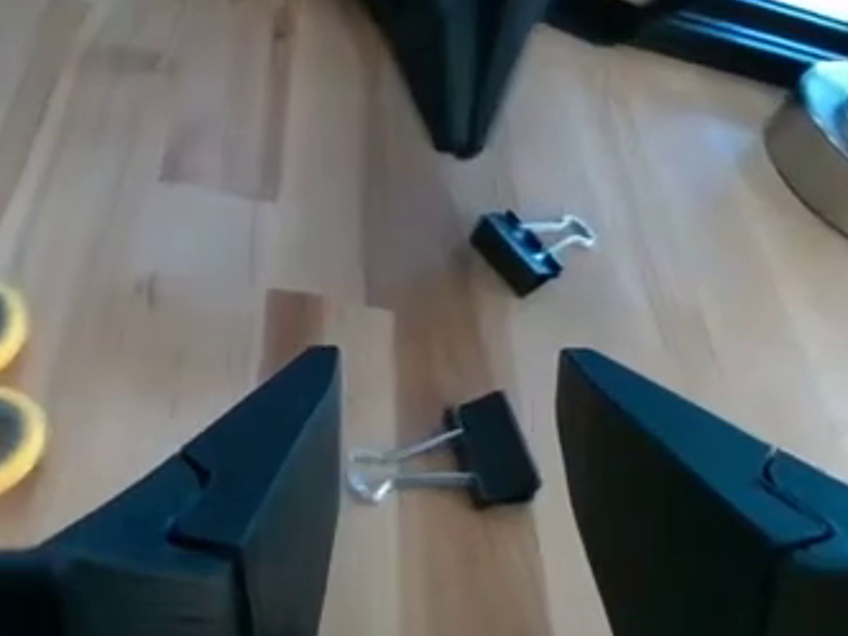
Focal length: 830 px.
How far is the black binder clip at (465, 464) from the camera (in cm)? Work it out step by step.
Physical size: about 5.1 cm
Edge pixels: (370, 503), (524, 441)
Apparent size = sqrt((524 - 370)^2 + (503 - 441)^2) = 166 px
Depth = focal length * physical size / apparent size = 830 * 5.1 / 166 = 25.5 cm
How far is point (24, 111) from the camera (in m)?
0.298
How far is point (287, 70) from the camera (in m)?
0.360
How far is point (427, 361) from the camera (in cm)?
27.7
